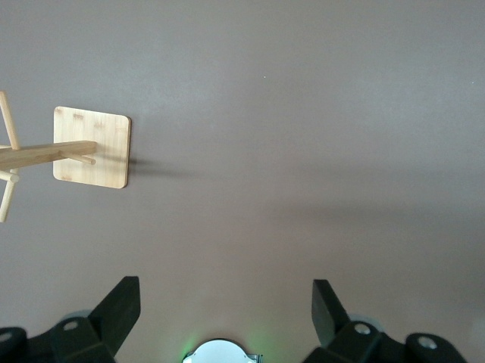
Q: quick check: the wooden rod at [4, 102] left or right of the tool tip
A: left
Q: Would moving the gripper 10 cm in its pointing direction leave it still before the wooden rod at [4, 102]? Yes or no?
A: yes
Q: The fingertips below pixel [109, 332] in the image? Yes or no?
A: no
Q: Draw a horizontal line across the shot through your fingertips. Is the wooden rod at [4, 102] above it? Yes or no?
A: yes
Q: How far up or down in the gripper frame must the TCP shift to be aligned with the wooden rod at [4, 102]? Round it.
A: up: 15 cm
